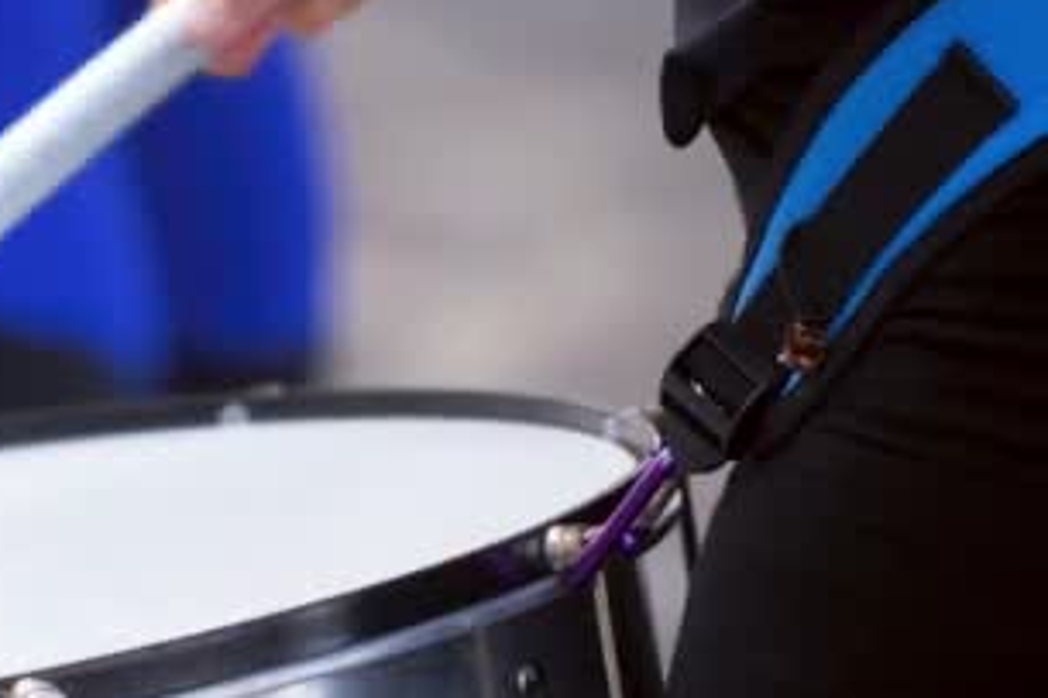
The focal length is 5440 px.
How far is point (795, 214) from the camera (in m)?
1.530
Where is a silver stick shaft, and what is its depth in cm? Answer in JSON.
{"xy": [60, 135], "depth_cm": 176.8}
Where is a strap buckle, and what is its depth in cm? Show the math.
Location: (716, 397)
Edges: (685, 465), (740, 338)
Size in pixels = sqrt((740 - 685)**2 + (465 - 338)**2) = 138 px
Physical size ~ 4.0 cm
Depth = focal length * physical size / size in pixels = 5440 * 4.0 / 138 = 157.7 cm
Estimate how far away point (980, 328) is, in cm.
147.4
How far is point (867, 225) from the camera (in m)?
1.506
